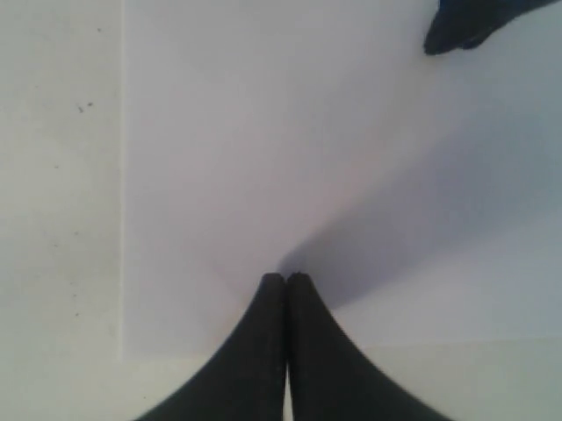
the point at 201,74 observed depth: 11.0 cm
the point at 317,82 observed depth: 11.7 cm
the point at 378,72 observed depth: 12.0 cm
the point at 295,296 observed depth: 10.0 cm
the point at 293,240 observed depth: 12.5 cm
